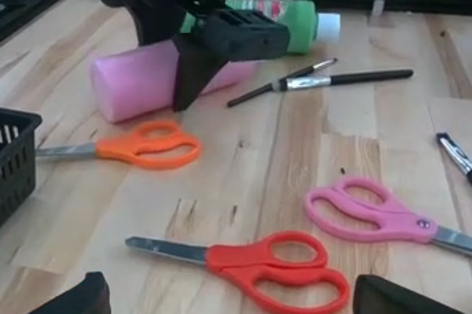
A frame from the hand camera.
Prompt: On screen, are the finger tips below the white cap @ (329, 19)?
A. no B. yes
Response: B.

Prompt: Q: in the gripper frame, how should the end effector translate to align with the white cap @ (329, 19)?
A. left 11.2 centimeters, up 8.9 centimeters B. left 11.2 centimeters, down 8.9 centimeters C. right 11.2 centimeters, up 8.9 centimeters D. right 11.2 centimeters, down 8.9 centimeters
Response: C.

